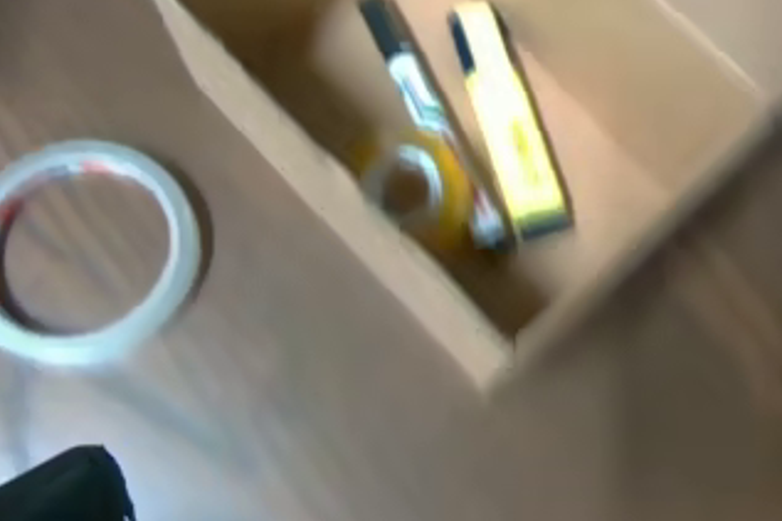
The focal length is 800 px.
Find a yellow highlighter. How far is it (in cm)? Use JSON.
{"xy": [531, 186], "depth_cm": 36.0}
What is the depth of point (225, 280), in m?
0.343
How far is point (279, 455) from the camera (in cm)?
32.5
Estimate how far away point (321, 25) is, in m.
0.386
